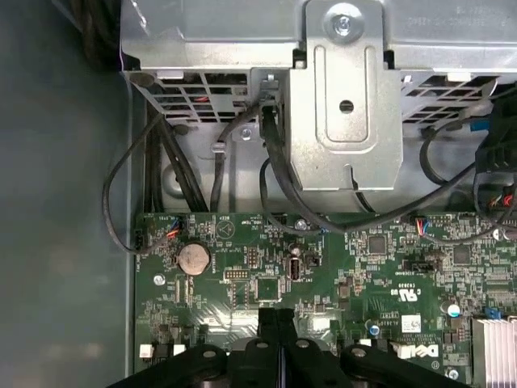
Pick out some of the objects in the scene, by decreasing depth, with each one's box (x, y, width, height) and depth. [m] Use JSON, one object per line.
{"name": "silver metal bracket", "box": [211, 141, 15, 13], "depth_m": 0.230}
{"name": "black cable", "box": [149, 131, 16, 82], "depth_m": 0.229}
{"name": "black cable", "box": [143, 131, 10, 82], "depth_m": 0.226}
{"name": "black cable", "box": [158, 123, 43, 90], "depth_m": 0.225}
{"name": "black cable", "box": [355, 192, 21, 21], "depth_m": 0.222}
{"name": "black cable", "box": [158, 119, 50, 93], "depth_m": 0.221}
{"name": "green circuit board", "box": [135, 213, 382, 171], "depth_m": 0.215}
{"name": "black cable", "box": [473, 173, 44, 57], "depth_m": 0.211}
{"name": "black cable", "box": [259, 158, 62, 79], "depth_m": 0.207}
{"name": "black cable", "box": [419, 117, 67, 68], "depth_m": 0.206}
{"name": "silver heat sink", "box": [473, 320, 44, 68], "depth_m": 0.205}
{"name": "black cable", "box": [422, 189, 95, 57], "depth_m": 0.205}
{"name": "black cable", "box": [210, 105, 50, 108], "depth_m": 0.199}
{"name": "black plastic connector", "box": [475, 96, 42, 78], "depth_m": 0.161}
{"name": "black cable", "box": [263, 107, 211, 127], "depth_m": 0.147}
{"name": "silver metal bracket", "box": [285, 0, 117, 191], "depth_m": 0.136}

